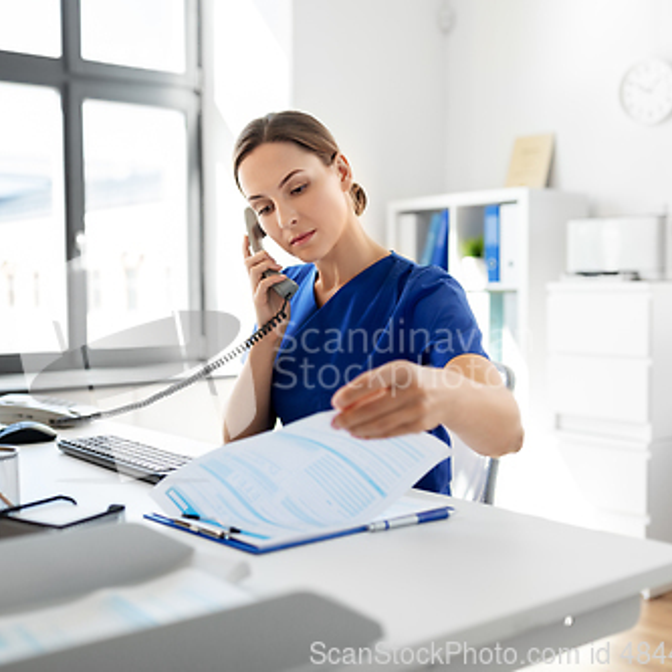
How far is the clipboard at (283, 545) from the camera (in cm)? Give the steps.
Edge pixels: (142, 516), (453, 508)
Physical span parallel to the image plane ≈ 35.6 cm
Span in pixels = √((453 - 142)² + (516 - 508)²) = 311 px
Focal length ≈ 820 px
Distance = focal length × physical span / span in pixels = 820 × 35.6 / 311 = 93.9 cm
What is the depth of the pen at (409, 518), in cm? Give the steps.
Edge pixels: (366, 528), (452, 511)
Physical span parallel to the image plane ≈ 10.4 cm
Span in pixels = √((452 - 366)² + (528 - 511)²) = 88 px
Distance = focal length × physical span / span in pixels = 820 × 10.4 / 88 = 96.9 cm
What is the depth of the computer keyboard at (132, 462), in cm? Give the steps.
Edge pixels: (63, 439), (173, 471)
Physical span parallel to the image plane ≈ 19.1 cm
Span in pixels = √((173 - 63)² + (471 - 439)²) = 115 px
Distance = focal length × physical span / span in pixels = 820 × 19.1 / 115 = 136.2 cm
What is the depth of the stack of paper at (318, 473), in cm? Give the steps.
Edge pixels: (152, 517), (449, 449)
Physical span parallel to the image plane ≈ 35.2 cm
Span in pixels = √((449 - 152)² + (517 - 449)²) = 305 px
Distance = focal length × physical span / span in pixels = 820 × 35.2 / 305 = 94.6 cm
